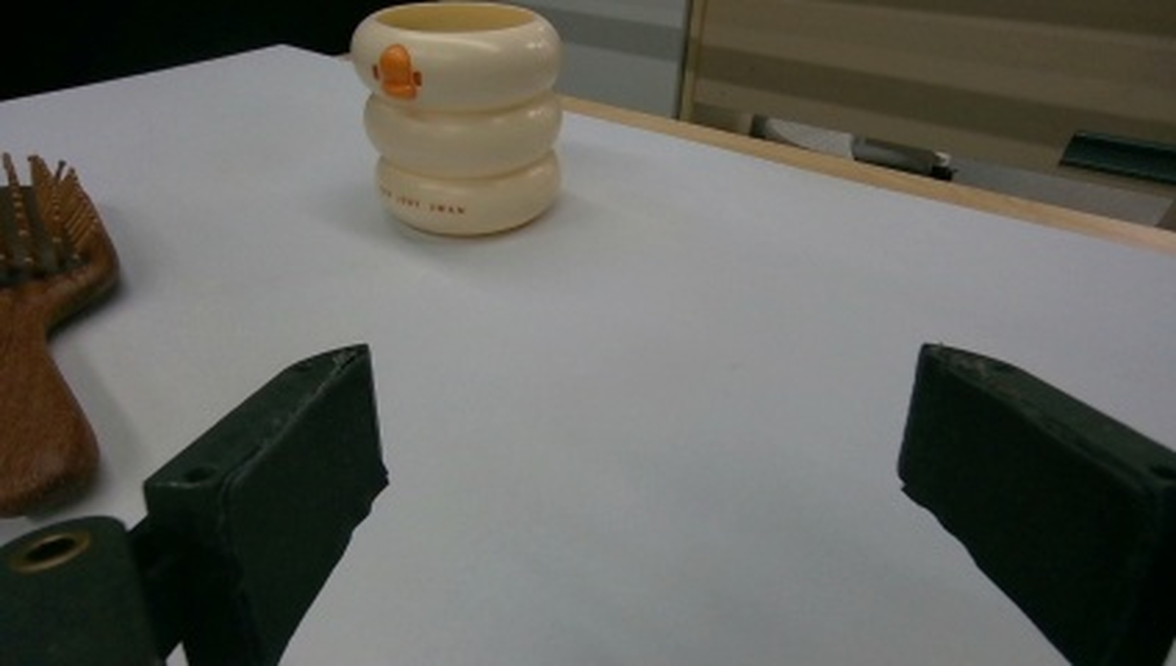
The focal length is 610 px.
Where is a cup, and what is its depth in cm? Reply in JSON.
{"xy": [459, 117], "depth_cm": 28.1}
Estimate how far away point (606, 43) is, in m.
1.51
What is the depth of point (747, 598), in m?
0.17
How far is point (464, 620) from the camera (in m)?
0.16
